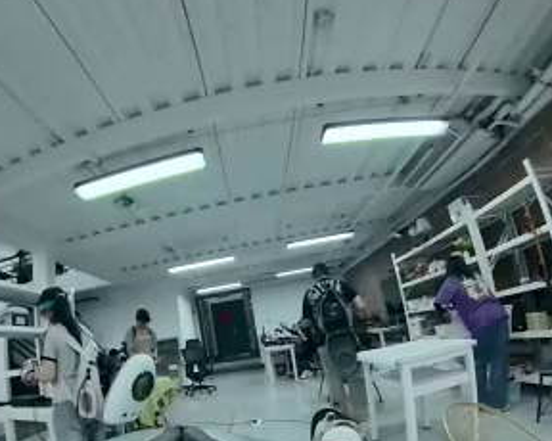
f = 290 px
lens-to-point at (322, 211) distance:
5.11 meters
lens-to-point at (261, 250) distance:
5.89 meters
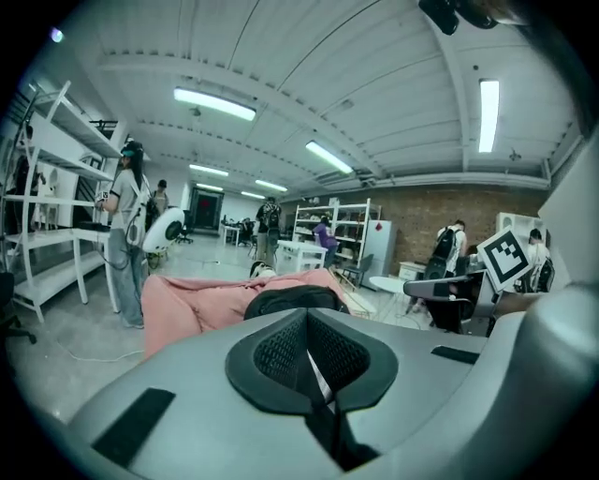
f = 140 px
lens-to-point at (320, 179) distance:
4.29 meters
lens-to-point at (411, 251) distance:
2.73 meters
